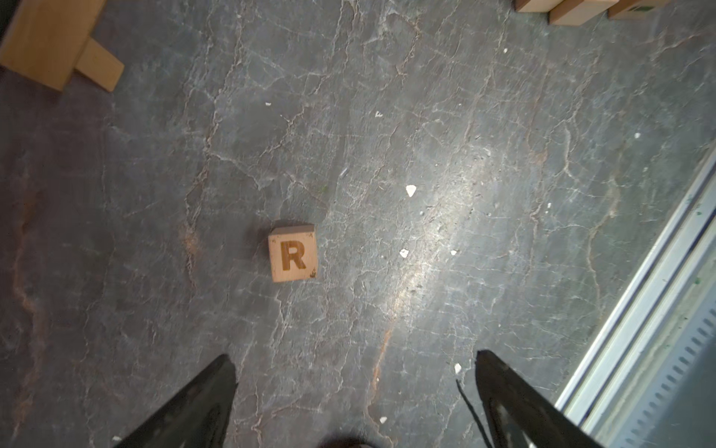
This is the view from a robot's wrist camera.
I need the depth offset of pixel (425, 426) relative to the bench at (426, 115), please.
37 mm
Estimate the distance from the camera to pixel (434, 220).
207 mm
what depth is pixel (471, 363) at
231 mm
